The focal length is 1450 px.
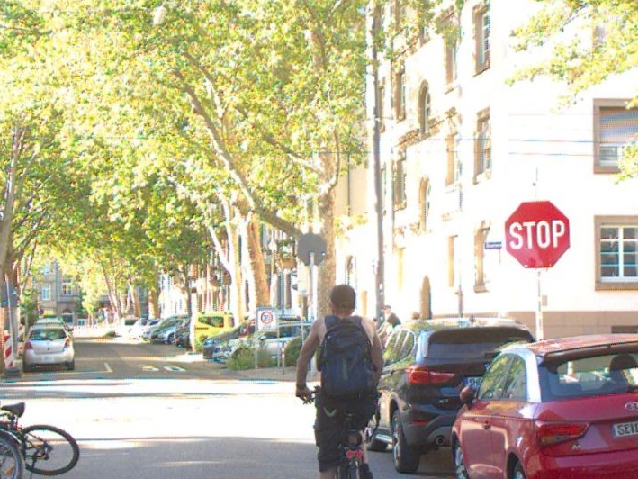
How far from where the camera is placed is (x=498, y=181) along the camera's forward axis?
42.8 meters

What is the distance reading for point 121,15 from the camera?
134 ft

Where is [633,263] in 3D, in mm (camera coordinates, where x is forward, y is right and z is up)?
(42508, 9132, -665)

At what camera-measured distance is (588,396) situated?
10781 mm

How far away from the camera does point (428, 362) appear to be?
617 inches

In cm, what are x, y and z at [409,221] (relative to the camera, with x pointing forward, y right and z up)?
(5339, 331, 59)

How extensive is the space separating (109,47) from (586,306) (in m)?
18.6

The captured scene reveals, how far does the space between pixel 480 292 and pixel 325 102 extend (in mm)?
9176

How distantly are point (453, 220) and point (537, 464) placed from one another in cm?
3686

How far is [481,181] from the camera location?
44320 mm

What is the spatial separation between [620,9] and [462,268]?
78.9 feet

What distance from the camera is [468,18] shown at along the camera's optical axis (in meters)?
45.9

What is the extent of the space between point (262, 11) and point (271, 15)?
22.4 inches

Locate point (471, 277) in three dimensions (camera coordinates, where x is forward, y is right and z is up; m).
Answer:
(45.51, 4.76, -1.15)

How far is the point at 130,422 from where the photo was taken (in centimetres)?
2340

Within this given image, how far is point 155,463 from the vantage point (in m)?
16.5

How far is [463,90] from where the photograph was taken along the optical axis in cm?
4629

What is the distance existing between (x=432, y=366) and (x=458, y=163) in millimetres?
32903
